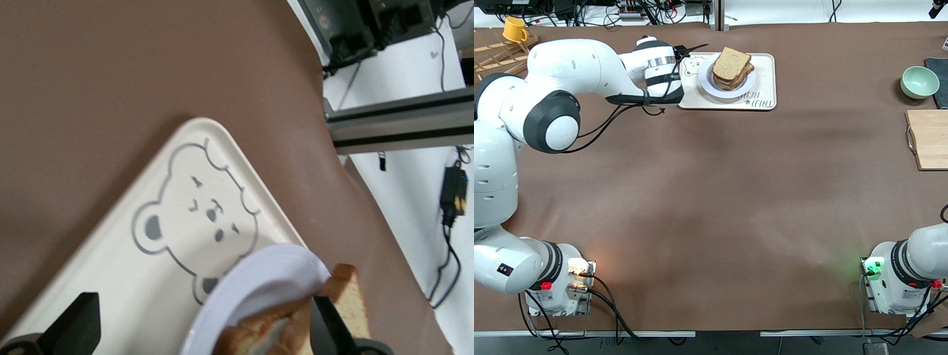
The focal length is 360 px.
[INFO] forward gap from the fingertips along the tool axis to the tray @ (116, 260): 61 millimetres
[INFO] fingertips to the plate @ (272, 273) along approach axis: 125 millimetres
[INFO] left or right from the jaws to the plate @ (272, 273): Right
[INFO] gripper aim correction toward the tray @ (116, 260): Left: 60 millimetres / up: 6 millimetres
